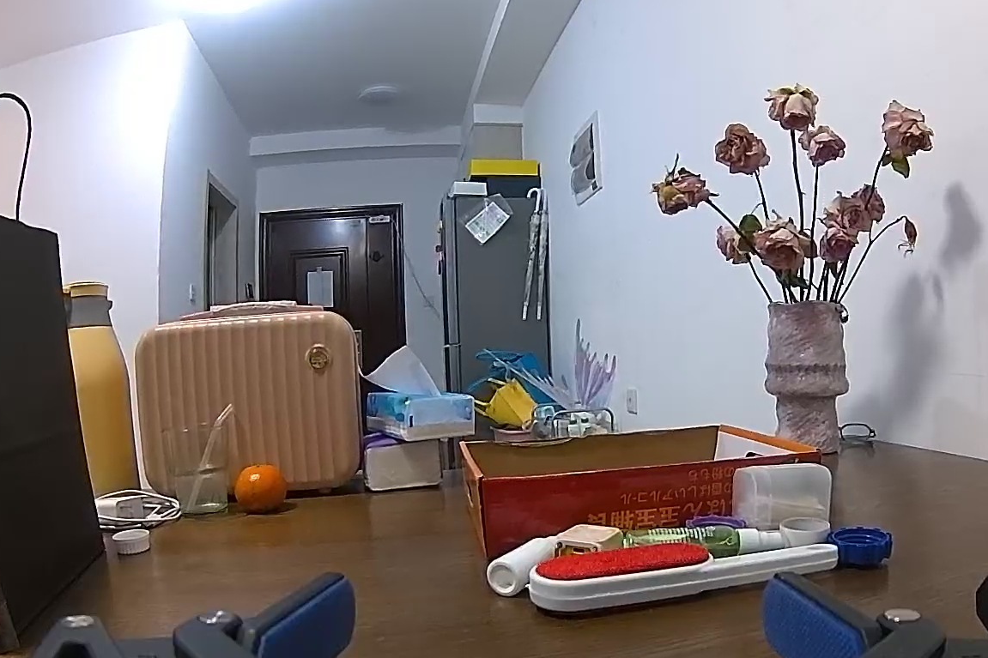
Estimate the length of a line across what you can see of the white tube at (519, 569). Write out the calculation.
Actual size ≈ 5.4 cm
Edges: (489, 586), (553, 551)
Apparent size = √((553 - 489)² + (586 - 551)²) = 73 px
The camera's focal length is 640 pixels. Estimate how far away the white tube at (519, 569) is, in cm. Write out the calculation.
Distance from the camera = focal length × actual size / apparent size = 640 × 5.4 / 73 = 47.3 cm
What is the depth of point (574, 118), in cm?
280.3
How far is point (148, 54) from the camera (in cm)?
233.5
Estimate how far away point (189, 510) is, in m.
0.671
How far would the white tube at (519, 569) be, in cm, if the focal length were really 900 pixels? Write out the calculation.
Distance from the camera = focal length × actual size / apparent size = 900 × 5.4 / 73 = 66.6 cm
